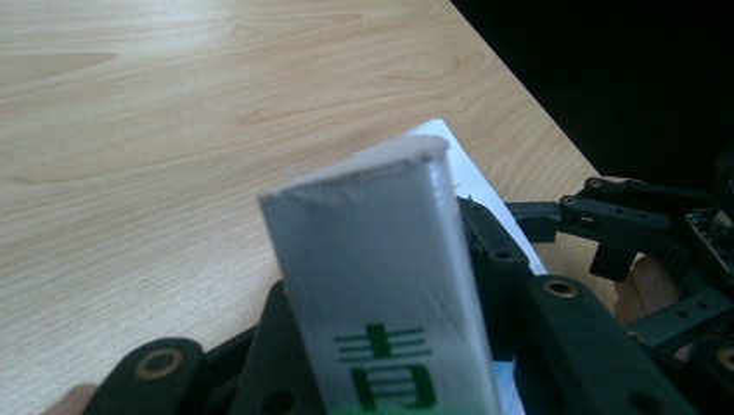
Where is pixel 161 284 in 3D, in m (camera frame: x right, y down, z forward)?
(-0.078, 0.029, 0.142)

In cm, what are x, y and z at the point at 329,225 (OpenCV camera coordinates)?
(-0.5, 0.2, 4.6)

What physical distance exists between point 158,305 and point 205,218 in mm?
40

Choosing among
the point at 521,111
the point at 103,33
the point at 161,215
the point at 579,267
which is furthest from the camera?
the point at 521,111

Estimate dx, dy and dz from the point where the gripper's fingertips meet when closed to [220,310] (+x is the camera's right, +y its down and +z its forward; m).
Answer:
(-0.068, 0.033, 0.033)

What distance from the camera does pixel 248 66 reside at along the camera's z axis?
0.695 ft

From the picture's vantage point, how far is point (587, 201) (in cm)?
19.6

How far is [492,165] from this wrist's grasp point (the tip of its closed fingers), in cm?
18.7

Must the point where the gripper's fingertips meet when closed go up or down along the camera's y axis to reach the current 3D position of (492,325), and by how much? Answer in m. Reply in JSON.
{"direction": "down", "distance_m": 0.017}

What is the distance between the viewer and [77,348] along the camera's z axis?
12.2 cm

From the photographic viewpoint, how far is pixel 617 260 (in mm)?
196

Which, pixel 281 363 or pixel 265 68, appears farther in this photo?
pixel 265 68

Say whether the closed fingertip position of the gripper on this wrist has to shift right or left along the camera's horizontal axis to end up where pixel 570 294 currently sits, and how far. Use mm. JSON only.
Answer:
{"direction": "right", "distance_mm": 28}

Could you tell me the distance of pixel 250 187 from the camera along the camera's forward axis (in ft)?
0.582

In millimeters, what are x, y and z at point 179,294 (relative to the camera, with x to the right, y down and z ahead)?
(-72, 34, 143)

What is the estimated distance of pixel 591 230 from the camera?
191 millimetres

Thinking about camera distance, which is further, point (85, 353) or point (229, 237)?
point (229, 237)

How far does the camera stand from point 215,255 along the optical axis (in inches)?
6.14

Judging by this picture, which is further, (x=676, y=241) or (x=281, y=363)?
(x=676, y=241)

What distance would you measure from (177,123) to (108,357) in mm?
103

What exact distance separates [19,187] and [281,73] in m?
0.135

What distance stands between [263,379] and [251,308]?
105 millimetres

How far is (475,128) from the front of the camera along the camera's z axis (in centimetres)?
28.8

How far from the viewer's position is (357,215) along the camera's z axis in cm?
4.5

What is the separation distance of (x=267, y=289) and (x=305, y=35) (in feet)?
0.566

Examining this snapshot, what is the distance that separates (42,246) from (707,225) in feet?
0.884

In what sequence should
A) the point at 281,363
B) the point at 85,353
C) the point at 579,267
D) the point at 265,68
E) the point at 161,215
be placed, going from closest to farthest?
1. the point at 281,363
2. the point at 85,353
3. the point at 161,215
4. the point at 265,68
5. the point at 579,267
